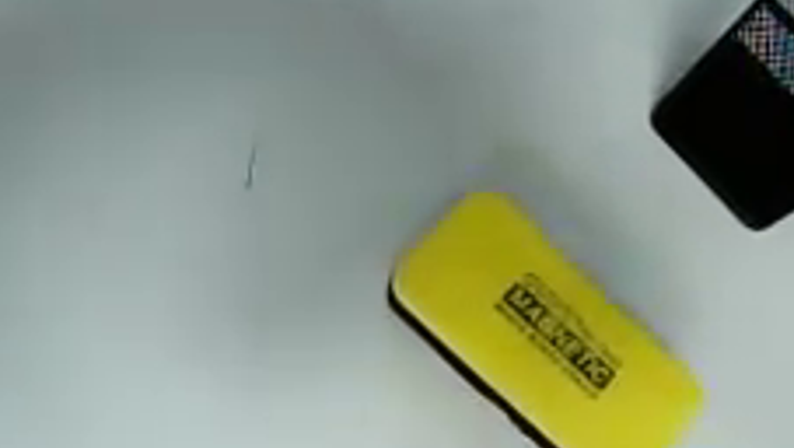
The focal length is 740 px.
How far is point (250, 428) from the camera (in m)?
0.23
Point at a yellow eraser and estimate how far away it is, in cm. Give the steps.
Pixel: (589, 386)
Endpoints: (497, 399), (599, 292)
Size in pixels = √((599 - 497)² + (399 - 292)²) = 148 px
Real size ≈ 5.1 cm
Depth = focal length × real size / size in pixels = 740 × 5.1 / 148 = 25.5 cm
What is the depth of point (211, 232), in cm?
24.9
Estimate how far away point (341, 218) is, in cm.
26.3
